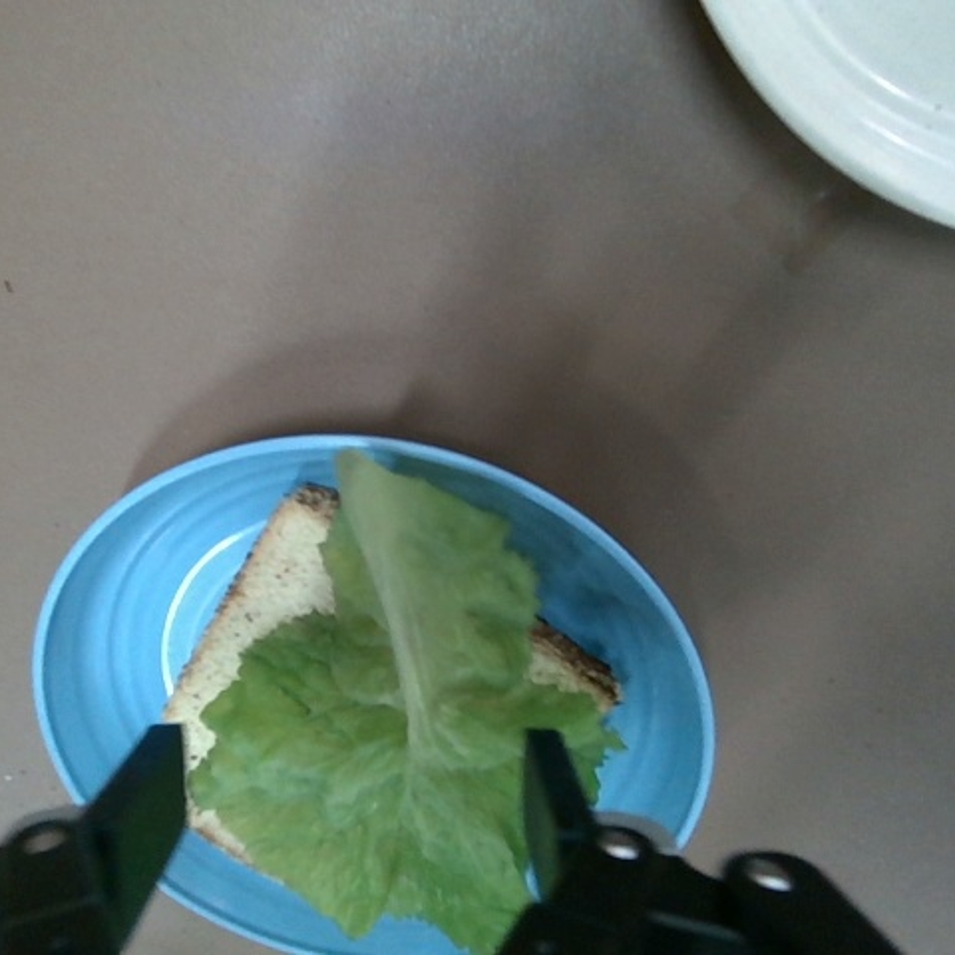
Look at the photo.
What is the Euclidean distance from the gripper fingertips to the bread at (x=269, y=585) in centimeters? Roughly is fine. Answer in JSON.
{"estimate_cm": 7}

Find the left/right offset of the lettuce at (x=406, y=697) relative to the tips of the gripper. Answer in centimeters. Roughly is fine. Answer in JSON. Use signs: + is right.
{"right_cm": 1}

Along the gripper's pointing direction, would the lettuce at (x=406, y=697) lie beyond a 3 centimeters advance? Answer in JSON.
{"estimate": true}

